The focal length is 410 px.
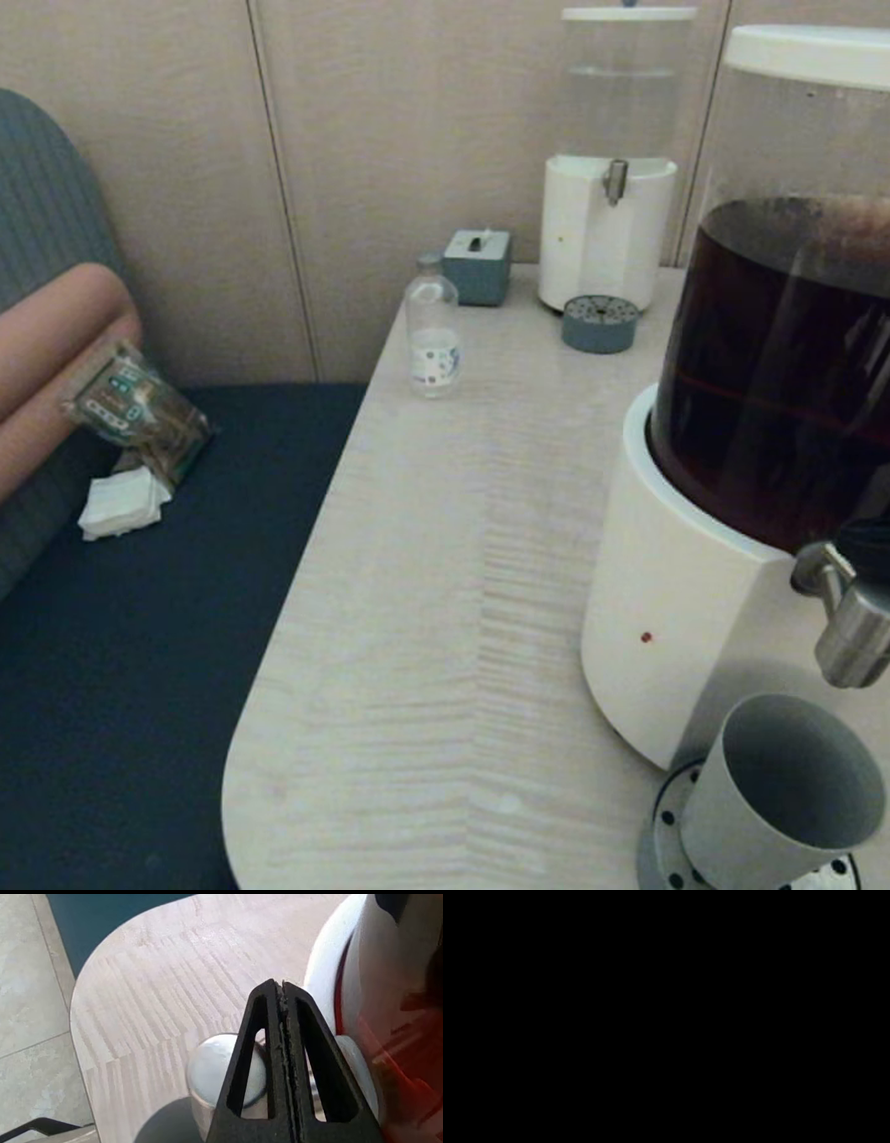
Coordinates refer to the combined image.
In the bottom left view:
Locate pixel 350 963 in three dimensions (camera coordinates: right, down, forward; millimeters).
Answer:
(49, -21, 152)

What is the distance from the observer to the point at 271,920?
506 mm

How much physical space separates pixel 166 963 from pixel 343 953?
325 millimetres

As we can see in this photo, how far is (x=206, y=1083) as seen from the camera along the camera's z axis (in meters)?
0.112

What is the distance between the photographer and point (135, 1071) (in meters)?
0.409

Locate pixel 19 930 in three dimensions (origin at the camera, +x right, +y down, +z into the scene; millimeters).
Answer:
(-774, -336, 1587)

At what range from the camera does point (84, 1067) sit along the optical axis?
0.413 metres

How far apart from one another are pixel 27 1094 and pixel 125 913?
642 millimetres

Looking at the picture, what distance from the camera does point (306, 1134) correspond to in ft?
0.254

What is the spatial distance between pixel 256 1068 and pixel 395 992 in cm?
5.0

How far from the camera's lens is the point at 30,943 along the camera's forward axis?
154.6 cm

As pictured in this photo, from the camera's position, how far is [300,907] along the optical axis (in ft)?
1.695

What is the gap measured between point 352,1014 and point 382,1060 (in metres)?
0.023

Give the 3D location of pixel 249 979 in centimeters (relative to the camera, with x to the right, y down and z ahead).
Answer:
(3.1, -4.4, 45.8)

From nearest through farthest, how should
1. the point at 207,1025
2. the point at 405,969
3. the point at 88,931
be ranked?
the point at 405,969
the point at 207,1025
the point at 88,931

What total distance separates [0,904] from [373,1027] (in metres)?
1.865

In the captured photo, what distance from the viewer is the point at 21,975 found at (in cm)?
146.6

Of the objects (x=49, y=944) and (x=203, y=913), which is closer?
(x=203, y=913)

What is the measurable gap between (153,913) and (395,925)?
44.3 centimetres

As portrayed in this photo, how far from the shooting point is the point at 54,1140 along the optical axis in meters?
0.905

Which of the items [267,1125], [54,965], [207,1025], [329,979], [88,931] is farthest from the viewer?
[54,965]

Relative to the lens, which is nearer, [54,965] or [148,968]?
[148,968]

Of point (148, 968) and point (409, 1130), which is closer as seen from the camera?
point (409, 1130)
